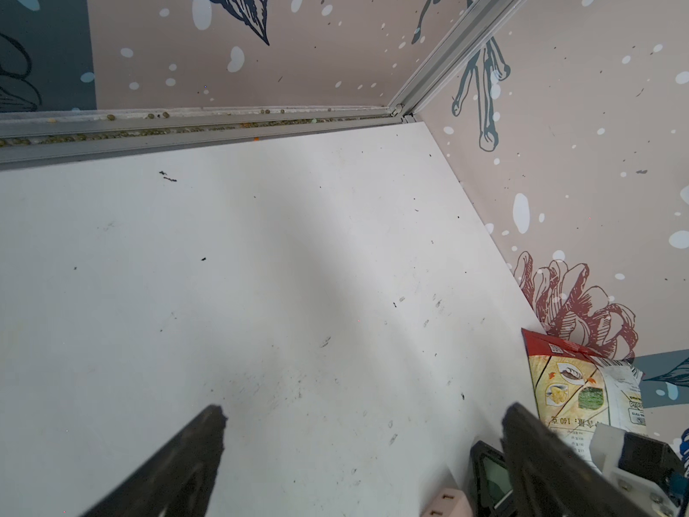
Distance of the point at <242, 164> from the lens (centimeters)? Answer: 26.7 cm
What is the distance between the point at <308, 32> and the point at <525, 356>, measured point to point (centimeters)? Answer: 48.5 cm
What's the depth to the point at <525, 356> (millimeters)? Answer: 417 mm
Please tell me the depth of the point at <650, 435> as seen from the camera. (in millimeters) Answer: 467 mm
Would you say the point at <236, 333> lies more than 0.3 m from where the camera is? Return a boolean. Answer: False
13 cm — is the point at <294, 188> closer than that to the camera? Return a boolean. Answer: False
